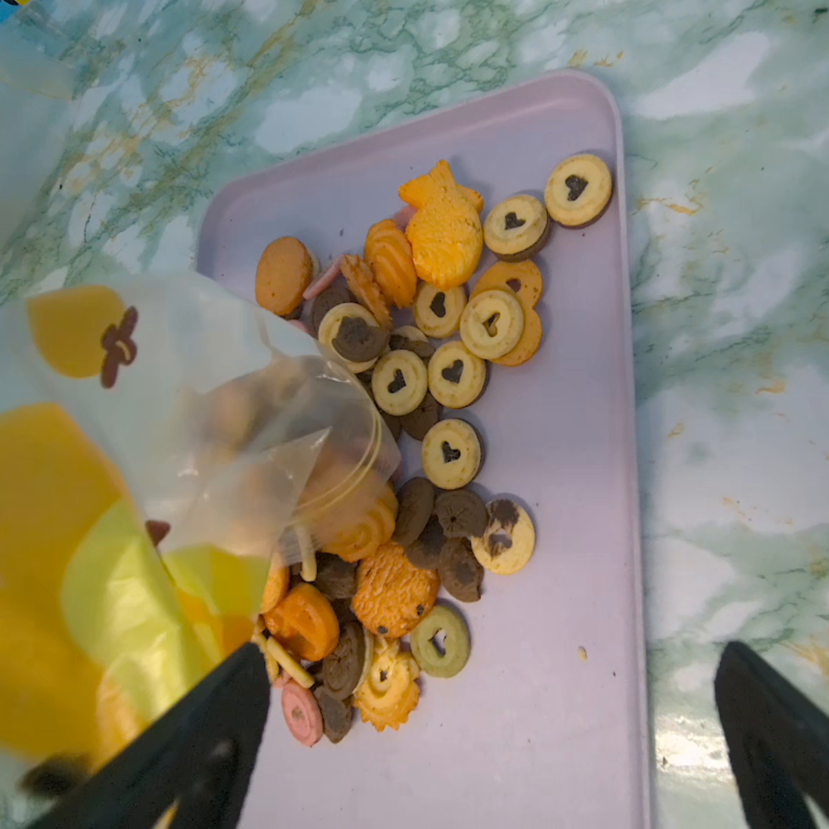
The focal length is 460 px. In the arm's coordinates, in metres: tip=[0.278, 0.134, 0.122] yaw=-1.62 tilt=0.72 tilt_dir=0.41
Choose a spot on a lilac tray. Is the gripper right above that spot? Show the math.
Lilac tray: pixel (519, 747)
Going straight down, the gripper lands at: (576, 579)
Offset right in the image ≈ -0.026 m
Offset up in the image ≈ -0.066 m
Image right, in the arm's axes = (cos(yaw), sin(yaw)) = (cos(-1.62), sin(-1.62)) = (-0.049, -0.999)
Image up, in the arm's axes = (-sin(yaw), cos(yaw)) = (0.999, -0.049)
Move = offset right · image right + offset up · image up = -0.026 · (-0.049, -0.999) + (-0.066) · (0.999, -0.049) = (-0.065, 0.029) m
New position = tip + move = (0.278, 0.134) + (-0.065, 0.029) = (0.213, 0.163) m
Length of the move = √((-0.065)² + 0.029²) = 0.071 m
Lined up (within 0.02 m)? 0.071 ≥ 0.02, so no
